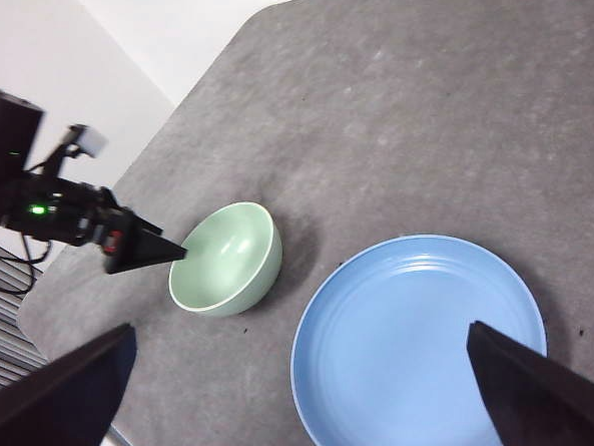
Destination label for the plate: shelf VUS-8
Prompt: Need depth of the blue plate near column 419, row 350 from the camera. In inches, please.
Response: 14.1

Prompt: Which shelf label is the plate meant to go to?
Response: Shelf VUS-8

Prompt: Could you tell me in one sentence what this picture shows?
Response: A blue plate and a light green bowl sit on a mottled grey surface, with a black robot arm reaching in from the left and two dark gripper fingers at the bottom corners.

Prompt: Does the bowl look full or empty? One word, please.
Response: Empty

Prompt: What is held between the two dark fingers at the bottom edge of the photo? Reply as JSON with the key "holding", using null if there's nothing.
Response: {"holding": null}

